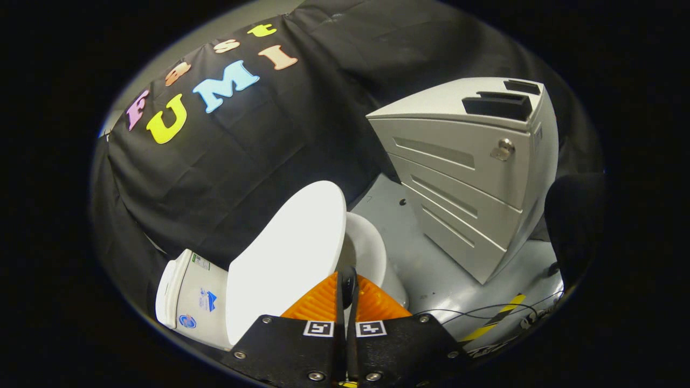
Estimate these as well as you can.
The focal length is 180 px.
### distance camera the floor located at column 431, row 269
53.2cm.

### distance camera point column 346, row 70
79.5cm.

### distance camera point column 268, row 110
80.9cm.

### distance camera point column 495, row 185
16.9cm.

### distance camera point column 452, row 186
27.8cm.

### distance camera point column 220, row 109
67.1cm.

